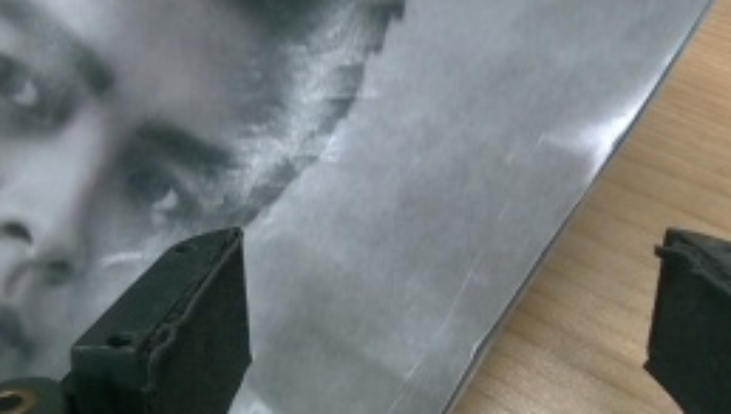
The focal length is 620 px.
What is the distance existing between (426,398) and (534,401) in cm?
2.3

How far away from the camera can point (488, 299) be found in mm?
117

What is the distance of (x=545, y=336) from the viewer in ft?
0.414

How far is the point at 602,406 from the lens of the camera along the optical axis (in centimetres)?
11.6

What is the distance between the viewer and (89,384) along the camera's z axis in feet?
0.205

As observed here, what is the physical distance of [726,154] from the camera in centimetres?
14.4

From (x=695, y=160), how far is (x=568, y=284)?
0.047 meters

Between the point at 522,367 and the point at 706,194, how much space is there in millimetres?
61

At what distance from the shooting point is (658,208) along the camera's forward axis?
0.455 ft

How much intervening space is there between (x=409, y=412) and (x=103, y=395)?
2.58 inches

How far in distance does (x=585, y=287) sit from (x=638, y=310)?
0.46 inches

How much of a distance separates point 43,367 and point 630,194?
0.134 metres

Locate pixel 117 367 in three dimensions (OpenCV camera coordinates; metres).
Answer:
(-0.024, 0.016, 0.061)

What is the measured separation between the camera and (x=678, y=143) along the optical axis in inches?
5.83

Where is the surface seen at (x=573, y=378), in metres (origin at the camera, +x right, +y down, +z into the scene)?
(0.042, 0.034, 0.120)

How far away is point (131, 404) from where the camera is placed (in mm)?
62

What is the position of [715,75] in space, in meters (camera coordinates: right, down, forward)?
(0.093, -0.035, 0.159)

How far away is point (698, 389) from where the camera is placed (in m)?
0.081
